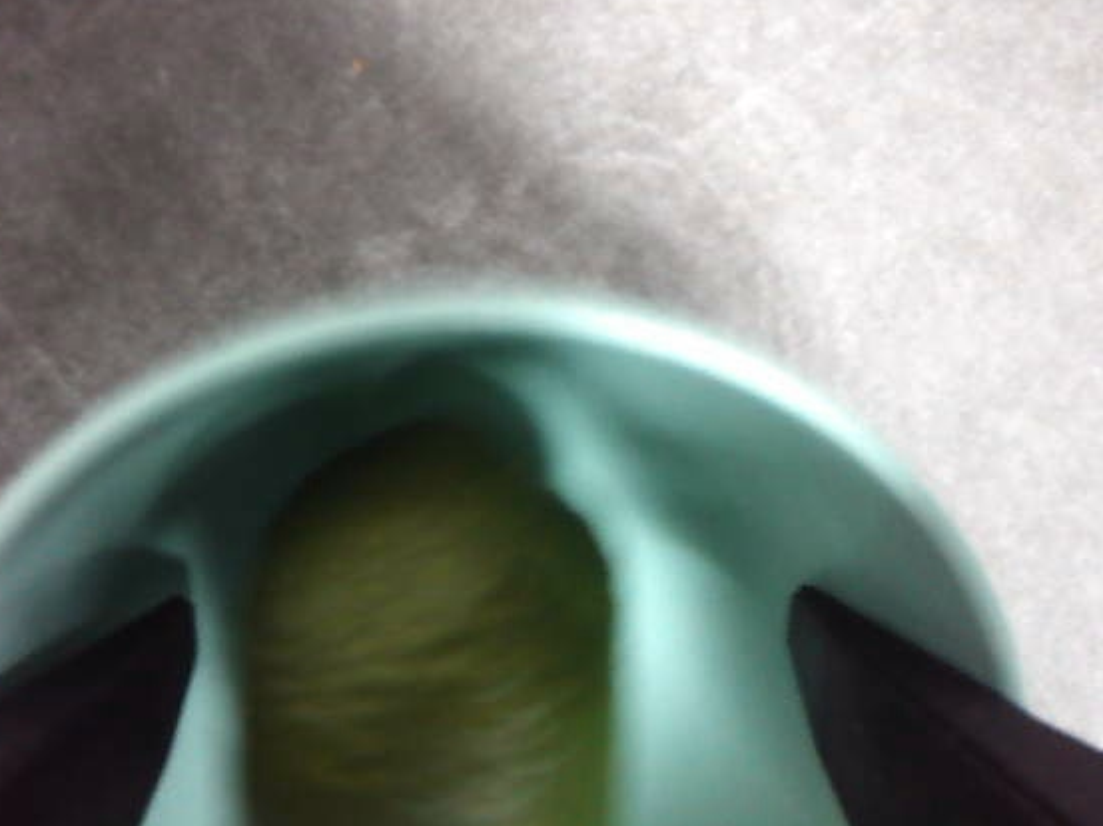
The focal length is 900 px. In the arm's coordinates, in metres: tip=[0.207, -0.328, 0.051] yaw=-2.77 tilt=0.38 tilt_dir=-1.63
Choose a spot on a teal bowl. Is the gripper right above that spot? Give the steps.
Teal bowl: pixel (727, 489)
Where the gripper would land: (503, 617)
Offset right in the picture ≈ 0.034 m
Offset up in the picture ≈ 0.017 m
Picture right, in the arm's axes = (cos(yaw), sin(yaw)) = (cos(-2.77), sin(-2.77)) = (-0.932, -0.363)
Picture up, in the arm's axes = (-sin(yaw), cos(yaw)) = (0.363, -0.932)
Move = offset right * picture right + offset up * picture up = 0.034 * (-0.932, -0.363) + 0.017 * (0.363, -0.932) = (-0.026, -0.028) m
Target = tip + move = (0.207, -0.328) + (-0.026, -0.028) = (0.181, -0.356) m
Distance to move = sqrt((-0.026)^2 + (-0.028)^2) = 0.038 m
Lined up (within 0.02 m)? 0.038 >= 0.02, so no
